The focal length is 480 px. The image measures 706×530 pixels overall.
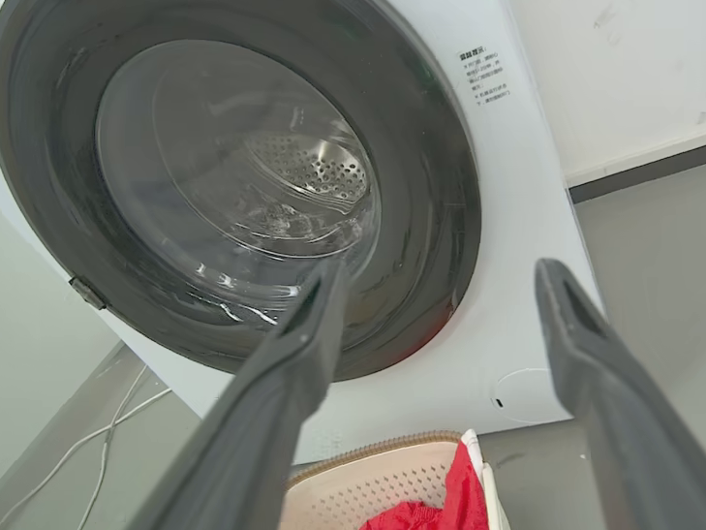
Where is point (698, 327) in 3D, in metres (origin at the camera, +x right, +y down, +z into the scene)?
(0.520, 0.098, 0.652)

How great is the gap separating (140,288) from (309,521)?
366 mm

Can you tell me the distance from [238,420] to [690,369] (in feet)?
2.421

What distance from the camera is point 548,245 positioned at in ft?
1.533

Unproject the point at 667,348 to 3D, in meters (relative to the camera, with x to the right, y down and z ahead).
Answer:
(0.469, 0.127, 0.656)

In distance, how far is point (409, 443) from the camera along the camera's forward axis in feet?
1.934

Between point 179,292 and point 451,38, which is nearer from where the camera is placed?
point 451,38

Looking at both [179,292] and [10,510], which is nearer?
[179,292]

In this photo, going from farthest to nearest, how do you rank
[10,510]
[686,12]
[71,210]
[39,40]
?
[10,510] > [686,12] > [71,210] > [39,40]

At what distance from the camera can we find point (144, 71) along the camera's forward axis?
47.4cm

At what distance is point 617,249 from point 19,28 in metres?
0.926

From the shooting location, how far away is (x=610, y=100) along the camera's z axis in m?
0.904

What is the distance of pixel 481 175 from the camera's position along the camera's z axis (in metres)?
0.440

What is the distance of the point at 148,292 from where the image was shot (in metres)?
0.614

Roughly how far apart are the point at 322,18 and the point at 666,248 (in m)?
0.769

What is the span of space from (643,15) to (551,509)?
2.832 ft

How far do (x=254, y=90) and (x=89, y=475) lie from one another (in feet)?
3.631

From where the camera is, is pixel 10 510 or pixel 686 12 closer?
pixel 686 12

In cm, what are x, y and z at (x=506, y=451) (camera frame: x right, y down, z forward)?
(22.2, 27.2, 67.8)

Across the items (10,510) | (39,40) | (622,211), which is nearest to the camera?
(39,40)

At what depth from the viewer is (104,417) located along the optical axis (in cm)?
140.2

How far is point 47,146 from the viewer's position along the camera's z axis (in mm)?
518

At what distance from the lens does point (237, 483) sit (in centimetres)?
7.1
